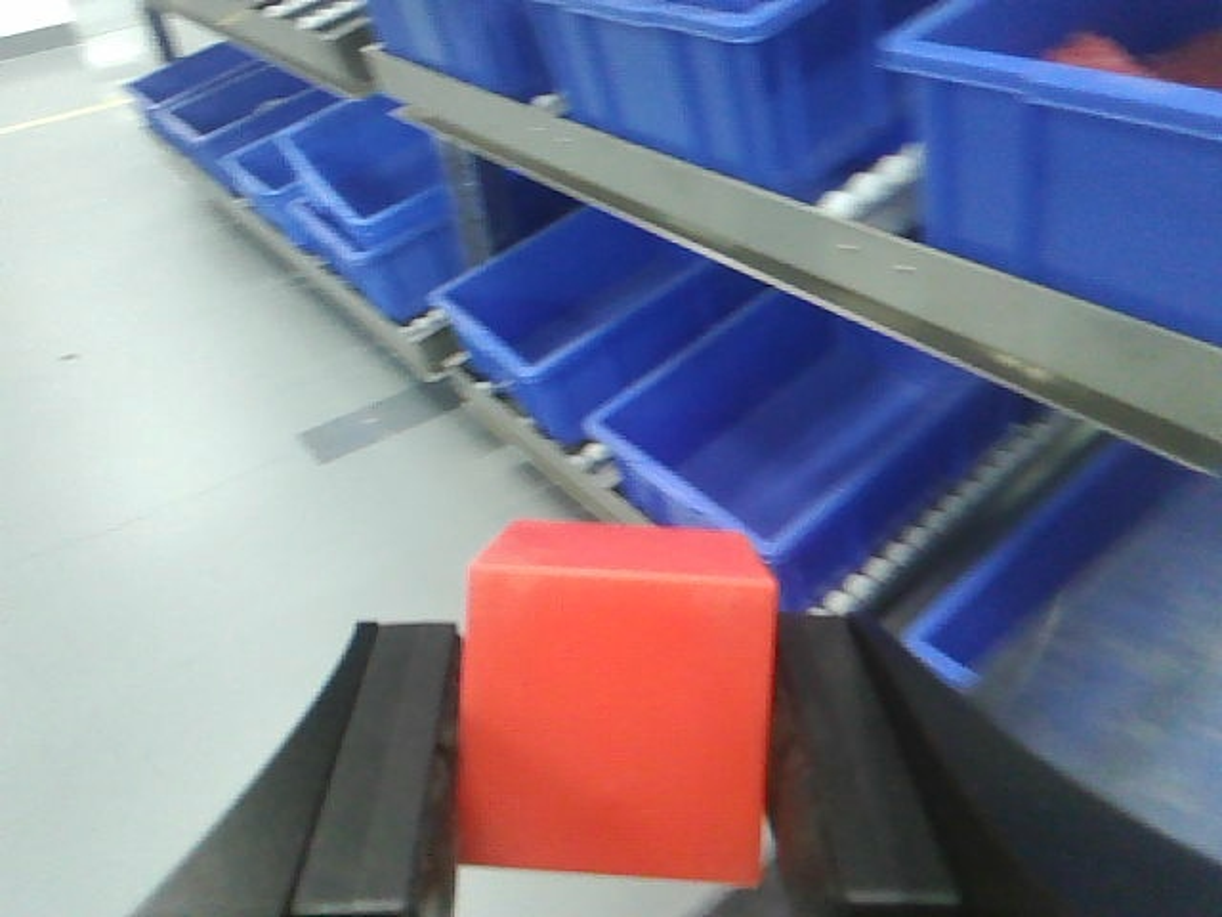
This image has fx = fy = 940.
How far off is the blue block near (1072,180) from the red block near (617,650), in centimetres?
56
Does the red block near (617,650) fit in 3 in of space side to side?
Yep
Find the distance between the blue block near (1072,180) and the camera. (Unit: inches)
22
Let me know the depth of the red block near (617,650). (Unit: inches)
4
